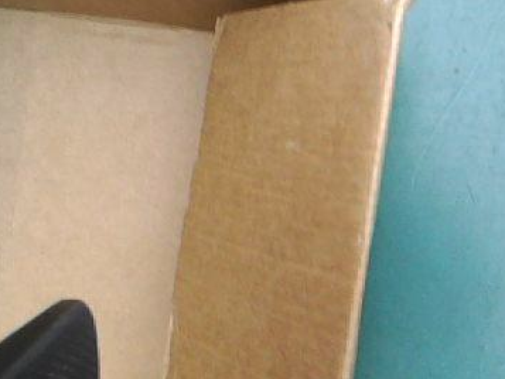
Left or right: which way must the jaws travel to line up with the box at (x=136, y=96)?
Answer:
Left, judging by the image.
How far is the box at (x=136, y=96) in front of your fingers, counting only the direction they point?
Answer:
Around 205 mm forward.
